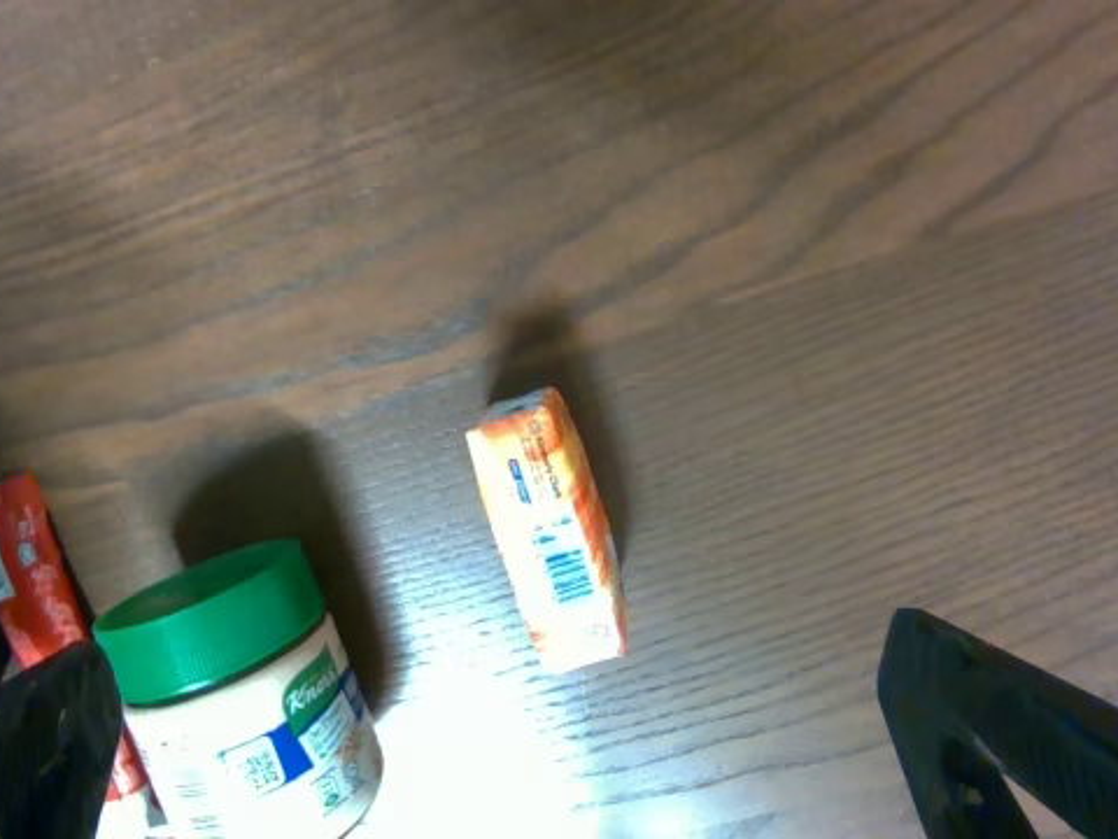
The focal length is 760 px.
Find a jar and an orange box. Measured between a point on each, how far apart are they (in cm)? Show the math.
Jar: at (245, 711), depth ~ 20.8 cm
Orange box: at (550, 532), depth ~ 20.6 cm
Gap in the image plane ~ 9.8 cm
Depth gap = 20.8 - 20.6 = 0.2 cm
Distance = sqrt(gap in the image plane**2 + depth gap**2) = sqrt(9.8**2 + 0.2**2) = 9.8 cm
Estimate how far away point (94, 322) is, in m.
0.262
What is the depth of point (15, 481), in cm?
26.8
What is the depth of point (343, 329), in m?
0.257
